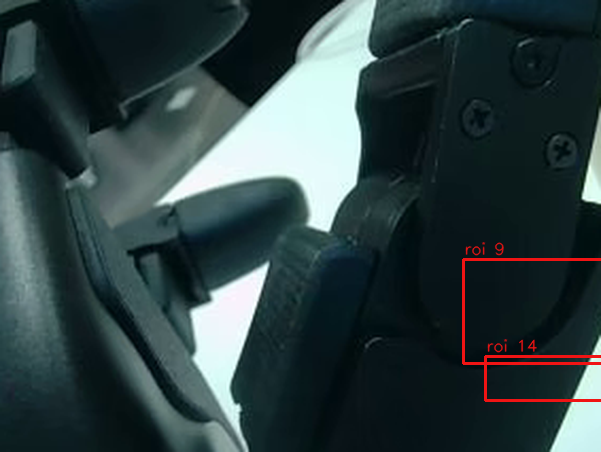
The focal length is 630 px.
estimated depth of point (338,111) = 0.387 meters
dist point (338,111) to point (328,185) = 0.067 meters
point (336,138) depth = 0.368 meters
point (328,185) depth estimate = 0.339 meters
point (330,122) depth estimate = 0.385 meters
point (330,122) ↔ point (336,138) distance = 0.021 meters
